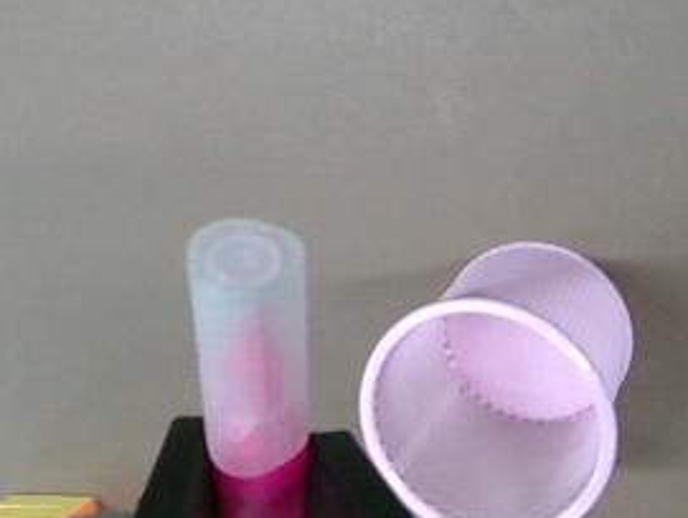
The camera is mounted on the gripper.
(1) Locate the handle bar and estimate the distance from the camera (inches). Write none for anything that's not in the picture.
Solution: none
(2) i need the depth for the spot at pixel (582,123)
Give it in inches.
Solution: 15.9
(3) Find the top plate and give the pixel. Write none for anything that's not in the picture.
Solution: none
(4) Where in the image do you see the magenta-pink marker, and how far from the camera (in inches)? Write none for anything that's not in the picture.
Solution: (255,506), 5.9 inches
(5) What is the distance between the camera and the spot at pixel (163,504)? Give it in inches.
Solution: 5.4
